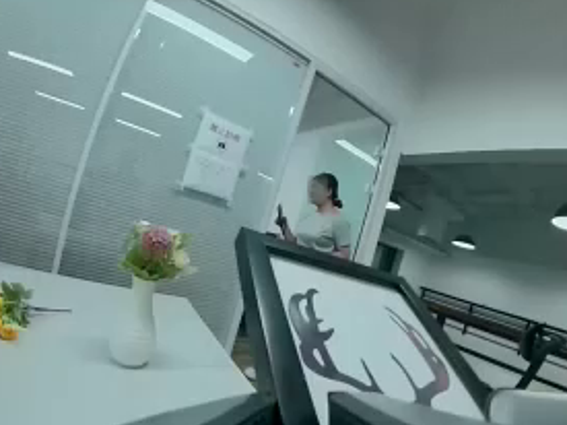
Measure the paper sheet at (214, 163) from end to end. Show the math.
Actual size ≈ 46.0 cm
Edges: (205, 193), (229, 123)
Size in pixels = √((229 − 205)² + (193 − 123)²) = 74 px
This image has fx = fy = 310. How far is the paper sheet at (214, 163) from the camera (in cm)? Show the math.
Distance = focal length × actual size / size in pixels = 310 × 46.0 / 74 = 192.7 cm
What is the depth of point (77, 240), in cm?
146.7
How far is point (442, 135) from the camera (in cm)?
238.1
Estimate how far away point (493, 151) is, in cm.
201.8
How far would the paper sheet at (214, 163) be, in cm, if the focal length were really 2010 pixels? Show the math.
Distance = focal length × actual size / size in pixels = 2010 × 46.0 / 74 = 1249.5 cm
